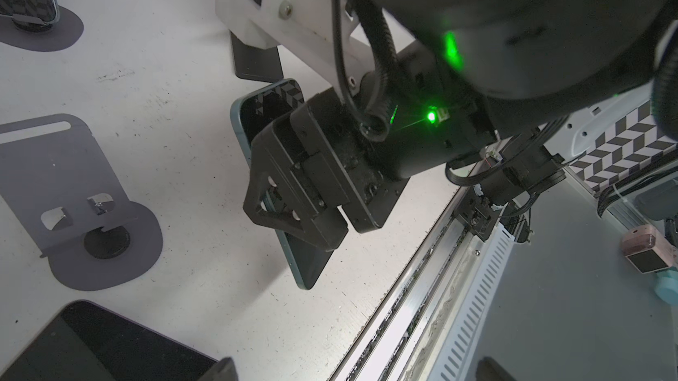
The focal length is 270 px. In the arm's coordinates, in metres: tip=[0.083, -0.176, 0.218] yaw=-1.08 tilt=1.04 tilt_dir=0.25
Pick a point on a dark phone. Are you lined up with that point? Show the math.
Dark phone: at (100, 374)
Going straight down, the gripper lands at: (263, 373)
Gap right in the image: about -0.132 m
Gap up in the image: about 0.000 m
Image right, in the arm's axes = (cos(yaw), sin(yaw)) = (cos(-1.08), sin(-1.08)) = (0.471, -0.882)
Image up, in the arm's axes = (-sin(yaw), cos(yaw)) = (0.882, 0.471)
Move = gap right * image right + gap up * image up = -0.132 * (0.471, -0.882) + 0.000 * (0.882, 0.471) = (-0.062, 0.116) m
New position = tip + move = (0.083, -0.176) + (-0.062, 0.116) = (0.021, -0.060) m
Distance to move = sqrt((-0.062)^2 + 0.116^2) = 0.132 m
Lined up (within 0.02 m)? 0.132 >= 0.02, so no
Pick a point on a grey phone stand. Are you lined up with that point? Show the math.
Grey phone stand: at (43, 163)
Going straight down, the gripper lands at: (263, 373)
Gap right in the image: about -0.188 m
Gap up in the image: about 0.126 m
Image right, in the arm's axes = (cos(yaw), sin(yaw)) = (cos(-1.08), sin(-1.08)) = (0.471, -0.882)
Image up, in the arm's axes = (-sin(yaw), cos(yaw)) = (0.882, 0.471)
Move = gap right * image right + gap up * image up = -0.188 * (0.471, -0.882) + 0.126 * (0.882, 0.471) = (0.023, 0.225) m
New position = tip + move = (0.083, -0.176) + (0.023, 0.225) = (0.106, 0.049) m
Distance to move = sqrt(0.023^2 + 0.225^2) = 0.226 m
Lined up (within 0.02 m)? 0.226 >= 0.02, so no
